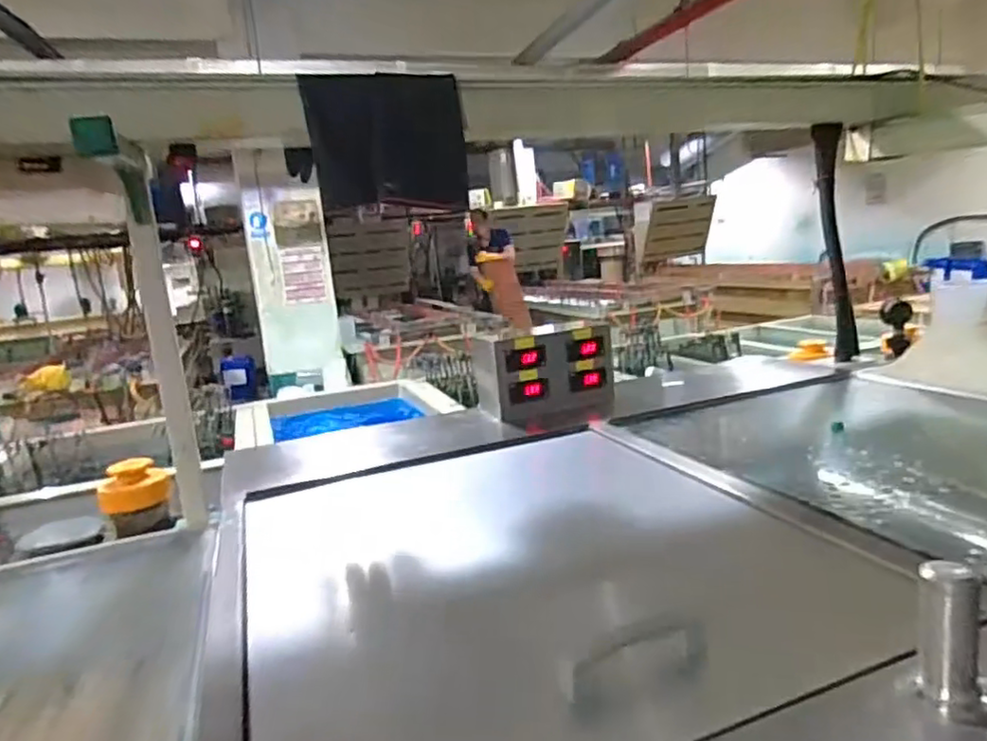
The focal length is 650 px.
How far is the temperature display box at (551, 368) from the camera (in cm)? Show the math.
Edge pixels: (473, 373), (613, 373)
Physical size ≈ 32.8 cm
Size in pixels = 613 - 473 = 140 px
Depth = focal length × physical size / size in pixels = 650 × 32.8 / 140 = 152.3 cm
